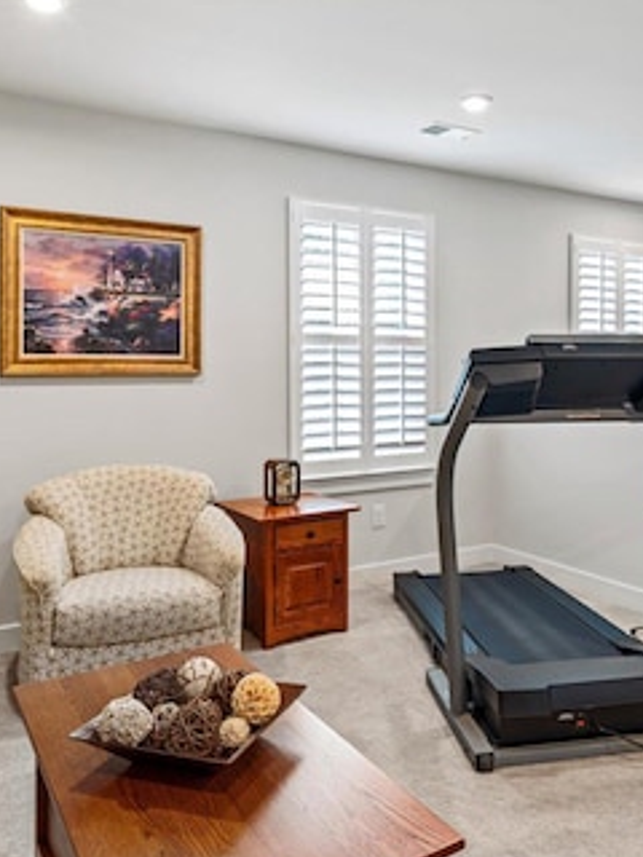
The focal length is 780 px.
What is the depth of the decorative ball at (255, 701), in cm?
172.3
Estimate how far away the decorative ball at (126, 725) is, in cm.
165.0
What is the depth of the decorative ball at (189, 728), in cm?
163.5
